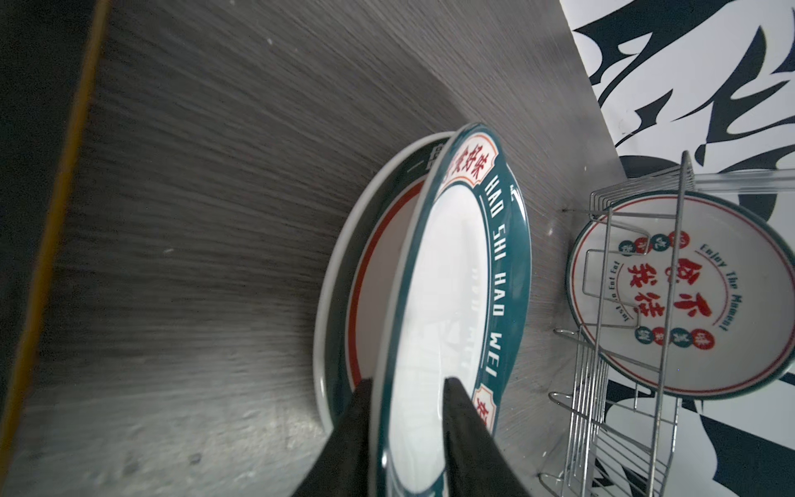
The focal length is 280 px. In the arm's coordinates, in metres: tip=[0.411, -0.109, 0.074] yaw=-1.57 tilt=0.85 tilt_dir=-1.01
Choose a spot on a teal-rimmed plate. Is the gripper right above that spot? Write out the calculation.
Teal-rimmed plate: pixel (443, 266)
Going straight down, the gripper lands at: (349, 361)
Offset right in the image ≈ 0.072 m
Offset up in the image ≈ 0.030 m
Image right, in the arm's axes = (cos(yaw), sin(yaw)) = (cos(-1.57), sin(-1.57)) = (0.001, -1.000)
Image up, in the arm's axes = (-sin(yaw), cos(yaw)) = (1.000, 0.001)
Move = offset right × image right + offset up × image up = 0.072 × (0.001, -1.000) + 0.030 × (1.000, 0.001) = (0.030, -0.072) m
Target = tip + move = (0.411, -0.109) + (0.030, -0.072) = (0.441, -0.181) m
Distance to move = √(0.030² + (-0.072)²) = 0.078 m
Lined up (within 0.02 m)? 0.078 ≥ 0.02, so no
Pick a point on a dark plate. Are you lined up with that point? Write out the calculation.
Dark plate: pixel (515, 249)
Going straight down, the gripper lands at: (349, 361)
Offset right in the image ≈ 0.156 m
Offset up in the image ≈ 0.035 m
Image right, in the arm's axes = (cos(yaw), sin(yaw)) = (cos(-1.57), sin(-1.57)) = (0.001, -1.000)
Image up, in the arm's axes = (-sin(yaw), cos(yaw)) = (1.000, 0.001)
Move = offset right × image right + offset up × image up = 0.156 × (0.001, -1.000) + 0.035 × (1.000, 0.001) = (0.035, -0.156) m
Target = tip + move = (0.411, -0.109) + (0.035, -0.156) = (0.446, -0.265) m
Distance to move = √(0.035² + (-0.156)²) = 0.160 m
Lined up (within 0.02 m)? 0.160 ≥ 0.02, so no
